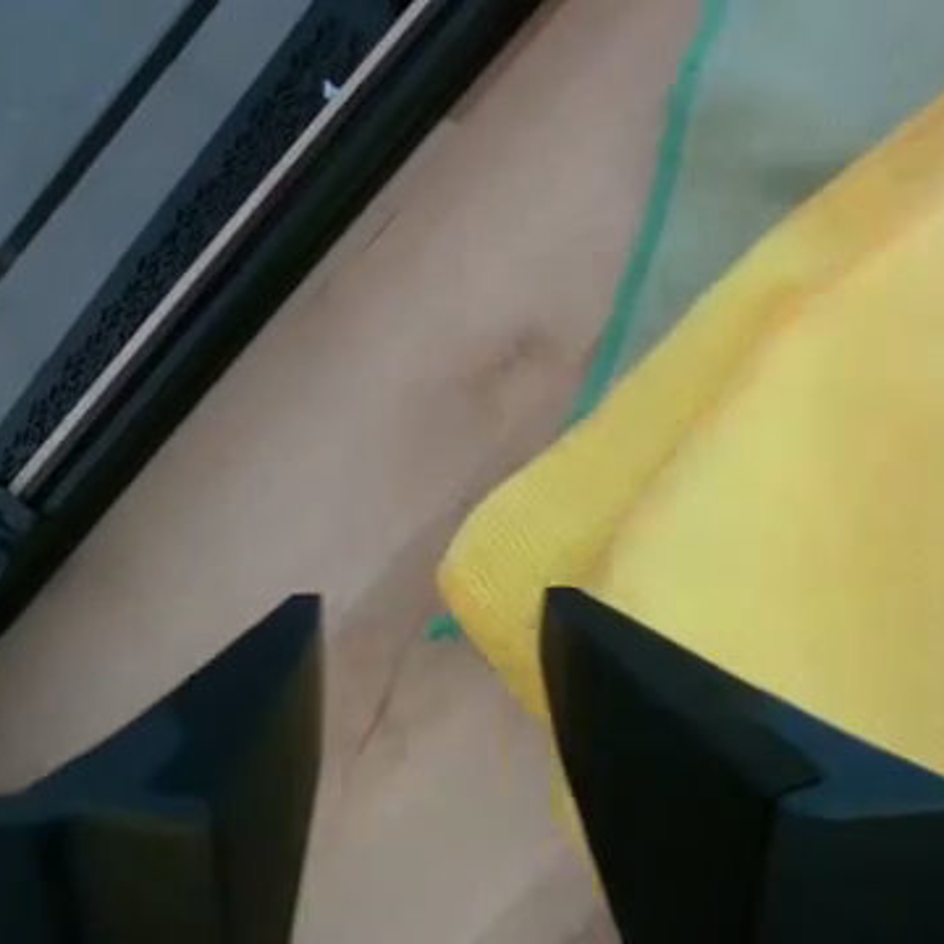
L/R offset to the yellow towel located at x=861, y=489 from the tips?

Right: 10 cm

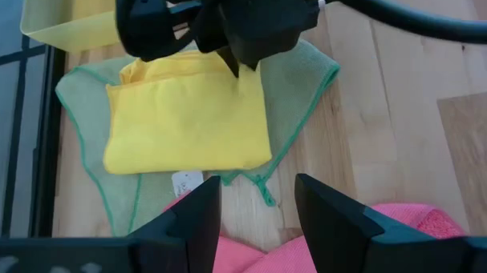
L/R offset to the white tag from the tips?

Left: 6 cm

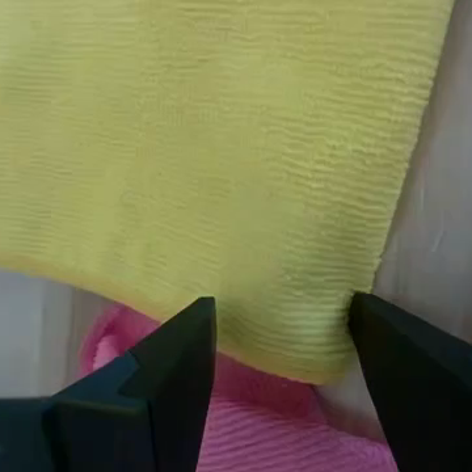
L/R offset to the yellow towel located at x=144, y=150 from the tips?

Left: 4 cm

